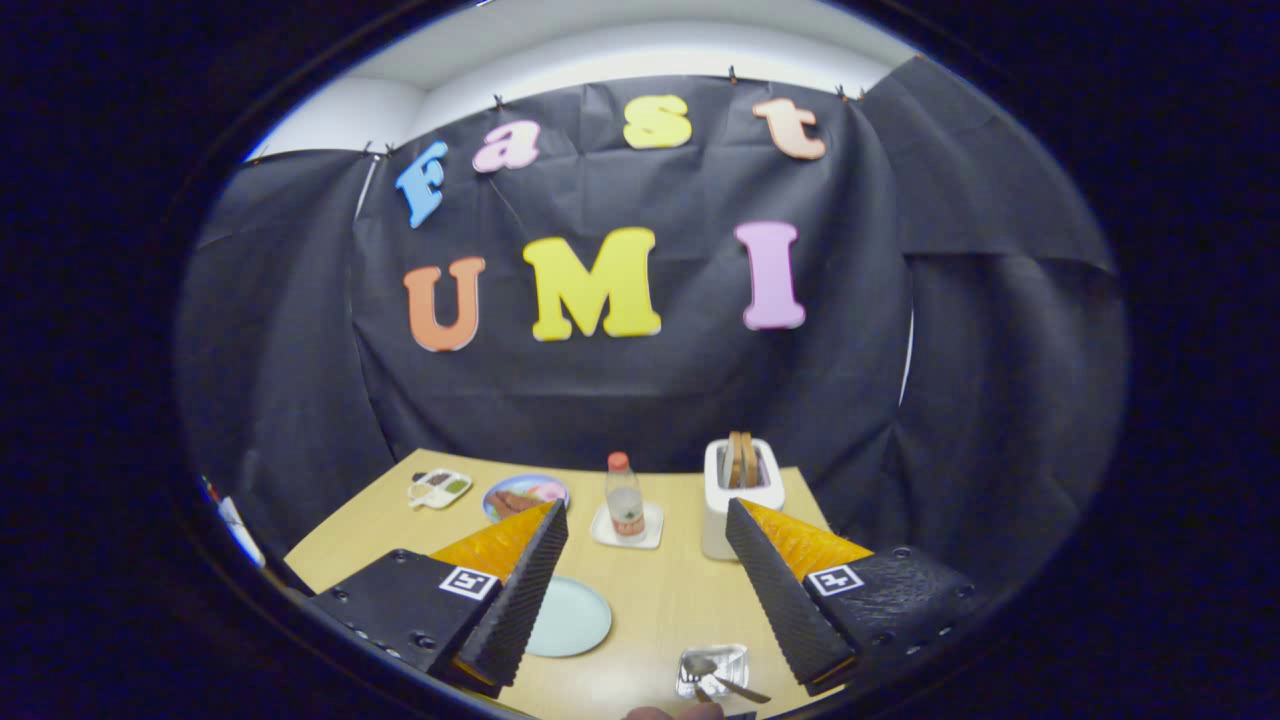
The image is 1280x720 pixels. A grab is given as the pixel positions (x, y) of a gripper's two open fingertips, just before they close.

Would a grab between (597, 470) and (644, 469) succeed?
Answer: Yes

